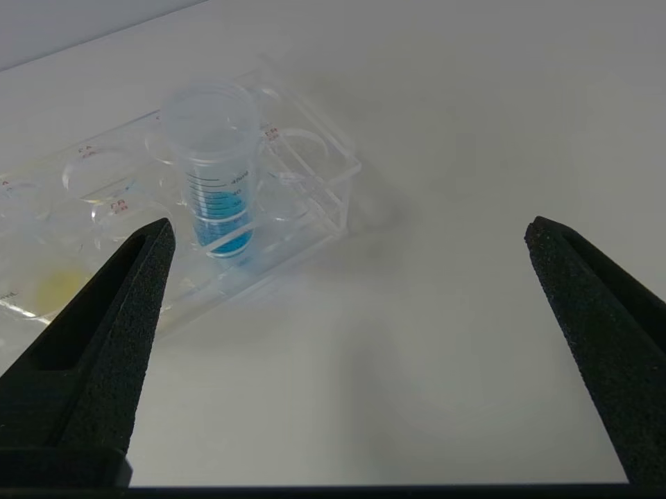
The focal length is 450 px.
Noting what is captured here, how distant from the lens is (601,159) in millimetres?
316

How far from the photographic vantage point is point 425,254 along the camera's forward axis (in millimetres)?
268

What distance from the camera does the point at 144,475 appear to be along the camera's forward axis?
198 millimetres

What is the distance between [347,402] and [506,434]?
0.078m

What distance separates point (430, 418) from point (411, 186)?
144mm

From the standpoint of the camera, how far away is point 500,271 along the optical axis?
0.868 ft

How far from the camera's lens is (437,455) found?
210mm

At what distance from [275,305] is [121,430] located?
0.531 ft

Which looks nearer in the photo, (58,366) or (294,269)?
(58,366)

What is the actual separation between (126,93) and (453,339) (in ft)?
0.929

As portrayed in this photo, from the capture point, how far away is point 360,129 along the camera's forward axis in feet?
1.044

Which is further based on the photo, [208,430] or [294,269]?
[294,269]

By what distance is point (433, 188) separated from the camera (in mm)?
294

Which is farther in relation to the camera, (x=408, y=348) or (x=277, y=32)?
(x=277, y=32)

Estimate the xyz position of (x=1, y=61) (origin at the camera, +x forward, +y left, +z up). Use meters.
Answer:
(0.320, 0.247, 0.140)

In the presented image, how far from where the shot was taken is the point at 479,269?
264mm

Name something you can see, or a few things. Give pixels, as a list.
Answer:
- clear rack [316, 177]

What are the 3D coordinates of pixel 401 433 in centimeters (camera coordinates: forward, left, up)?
(21.4, -3.2, -8.8)
